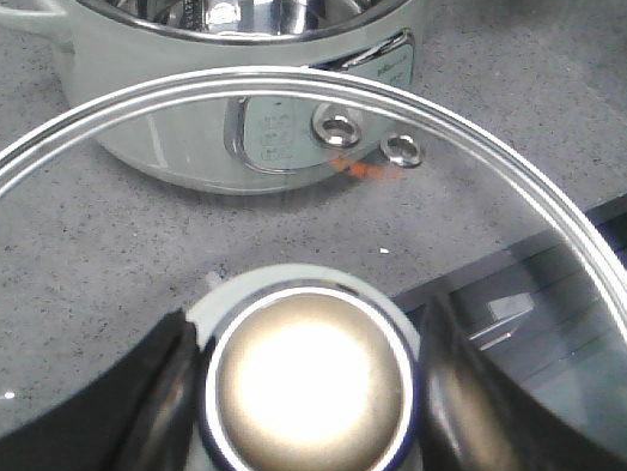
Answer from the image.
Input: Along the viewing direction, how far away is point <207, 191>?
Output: 36.8 cm
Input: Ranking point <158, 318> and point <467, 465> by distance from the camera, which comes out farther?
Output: point <158, 318>
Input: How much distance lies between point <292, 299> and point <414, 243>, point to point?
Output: 28.1 cm
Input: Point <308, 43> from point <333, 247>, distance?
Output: 13.6 cm
